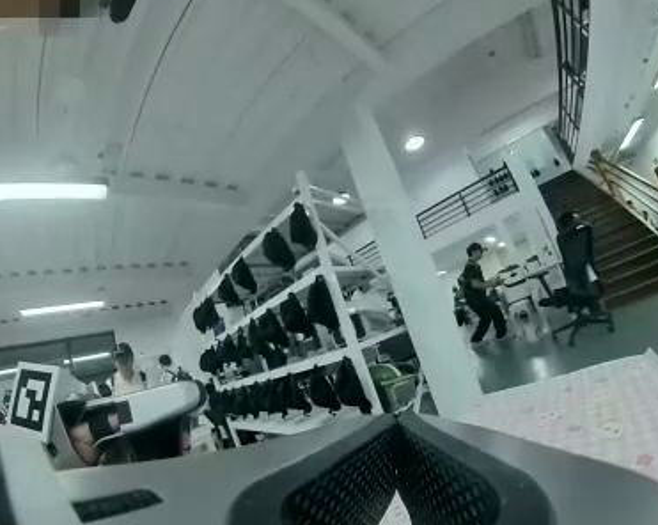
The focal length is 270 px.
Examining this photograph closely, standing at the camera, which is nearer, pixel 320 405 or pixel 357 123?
pixel 320 405

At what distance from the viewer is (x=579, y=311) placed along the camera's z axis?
5.439ft

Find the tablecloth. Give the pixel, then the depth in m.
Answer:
(609, 419), 0.335 m

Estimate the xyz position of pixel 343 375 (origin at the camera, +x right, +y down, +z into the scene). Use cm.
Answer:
(5.1, 51.6, 117.7)

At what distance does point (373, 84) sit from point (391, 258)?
1240 millimetres

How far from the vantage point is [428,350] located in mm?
1410

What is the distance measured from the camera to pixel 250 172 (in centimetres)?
254.0

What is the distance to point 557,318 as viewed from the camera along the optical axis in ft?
6.932

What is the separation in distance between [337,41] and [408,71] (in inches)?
20.26

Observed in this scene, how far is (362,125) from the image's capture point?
5.905ft

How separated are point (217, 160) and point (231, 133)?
0.310m

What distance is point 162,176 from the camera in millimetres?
2164

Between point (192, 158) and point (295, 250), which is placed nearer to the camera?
point (295, 250)

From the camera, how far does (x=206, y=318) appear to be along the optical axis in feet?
7.521

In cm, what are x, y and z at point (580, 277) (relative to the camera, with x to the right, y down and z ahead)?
(198.2, 8.7, 154.0)

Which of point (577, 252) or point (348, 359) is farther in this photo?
point (577, 252)

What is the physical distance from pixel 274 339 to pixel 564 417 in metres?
1.519

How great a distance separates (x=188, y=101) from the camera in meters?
1.648
